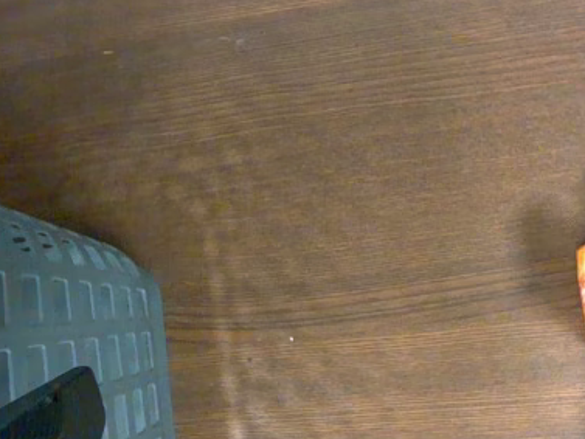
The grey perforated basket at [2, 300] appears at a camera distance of 8.9 inches.
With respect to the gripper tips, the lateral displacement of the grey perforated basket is 6.2 inches to the left.
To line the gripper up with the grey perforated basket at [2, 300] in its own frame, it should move 6.2 inches to the left and 2.4 inches down.
